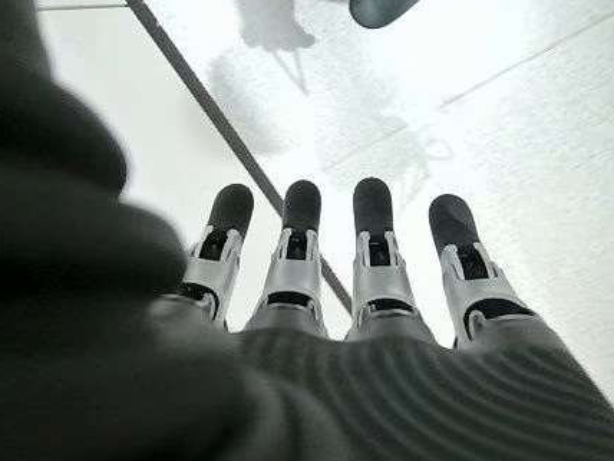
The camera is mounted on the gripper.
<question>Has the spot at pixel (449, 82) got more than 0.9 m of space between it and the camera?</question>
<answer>no</answer>
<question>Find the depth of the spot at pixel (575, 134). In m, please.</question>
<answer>0.551 m</answer>
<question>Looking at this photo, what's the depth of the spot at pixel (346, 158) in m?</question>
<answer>0.592 m</answer>
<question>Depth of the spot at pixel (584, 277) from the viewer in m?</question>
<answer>0.647 m</answer>
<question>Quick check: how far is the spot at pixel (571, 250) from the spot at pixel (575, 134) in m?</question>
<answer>0.175 m</answer>
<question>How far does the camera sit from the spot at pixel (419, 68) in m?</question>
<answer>0.532 m</answer>
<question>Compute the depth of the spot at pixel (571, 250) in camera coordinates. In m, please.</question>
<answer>0.628 m</answer>
